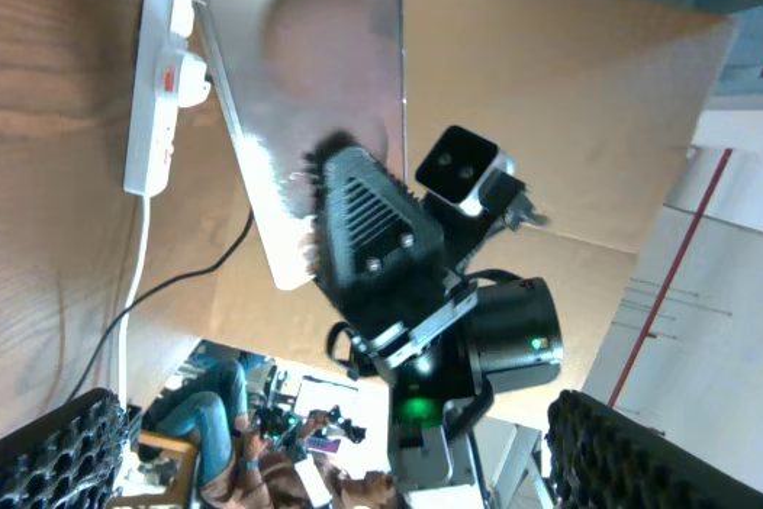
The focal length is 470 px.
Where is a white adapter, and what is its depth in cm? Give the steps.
Pixel: (171, 86)
Edges: (134, 89), (207, 96)
Size in pixels = sqrt((207 - 134)^2 + (96 - 89)^2) = 73 px
Actual size: about 6.8 cm
Distance from the camera = focal length * actual size / size in pixels = 470 * 6.8 / 73 = 43.8 cm
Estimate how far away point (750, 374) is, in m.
2.75
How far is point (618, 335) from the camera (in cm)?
299.5
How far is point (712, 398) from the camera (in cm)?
290.5
